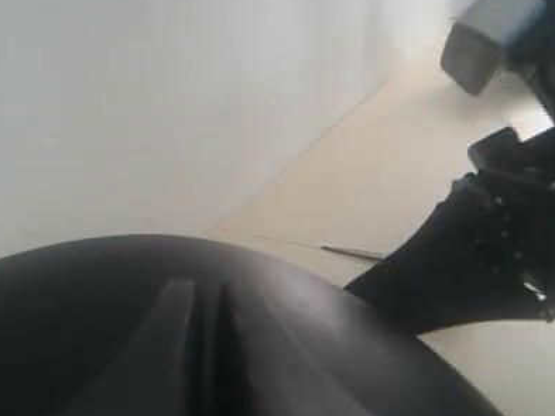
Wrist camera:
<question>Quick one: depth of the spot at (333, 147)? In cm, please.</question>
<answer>That's 120.4 cm.</answer>
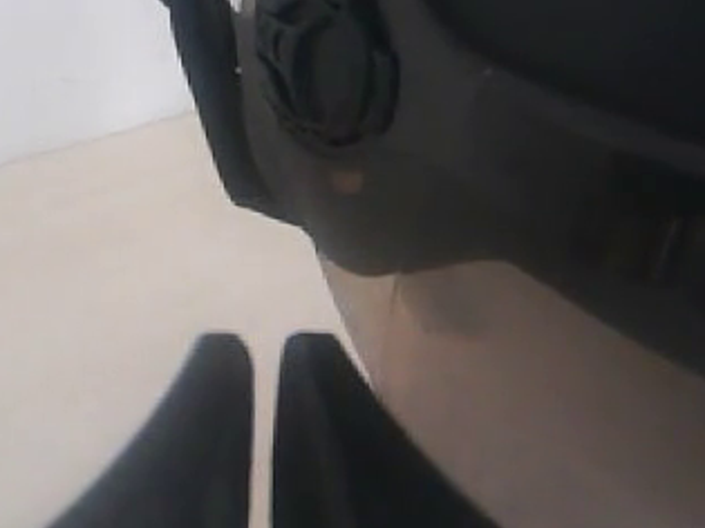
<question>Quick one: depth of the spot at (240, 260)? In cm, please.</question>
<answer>That's 54.9 cm.</answer>
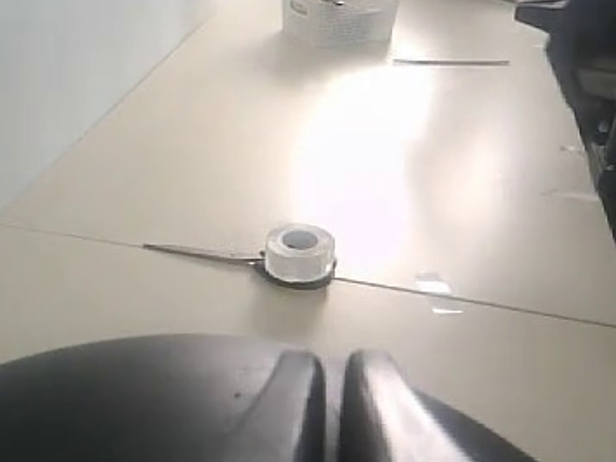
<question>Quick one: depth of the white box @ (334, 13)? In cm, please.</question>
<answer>That's 141.3 cm.</answer>
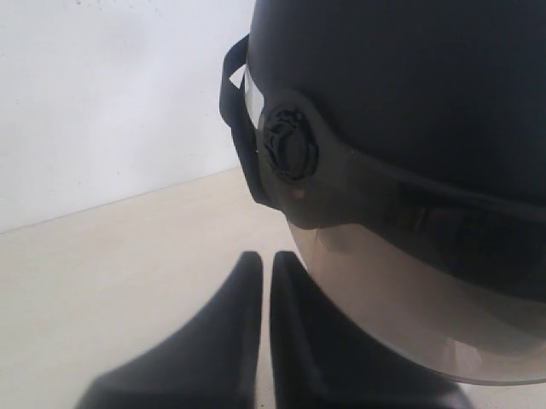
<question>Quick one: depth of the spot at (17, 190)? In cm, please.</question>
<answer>That's 51.6 cm.</answer>
